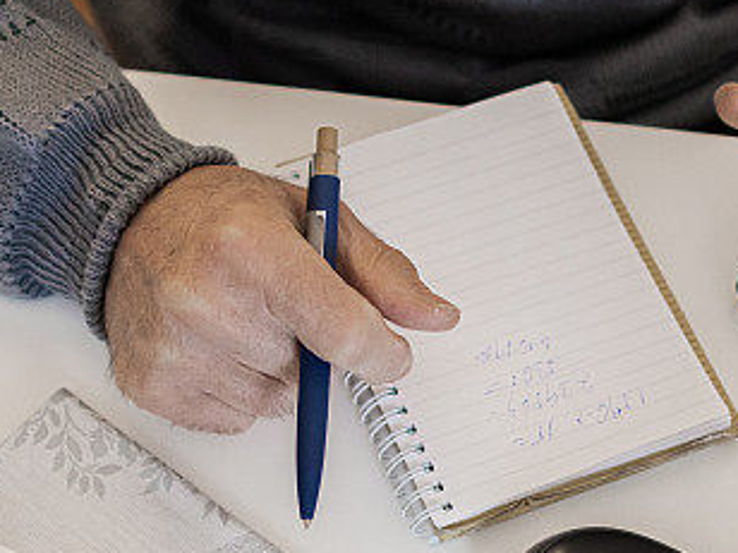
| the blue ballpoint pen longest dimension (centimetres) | 13.9 |
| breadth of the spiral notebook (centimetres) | 12.0 |
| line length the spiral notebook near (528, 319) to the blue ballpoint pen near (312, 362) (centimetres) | 8.3 |
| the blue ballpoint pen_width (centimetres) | 1.1 |
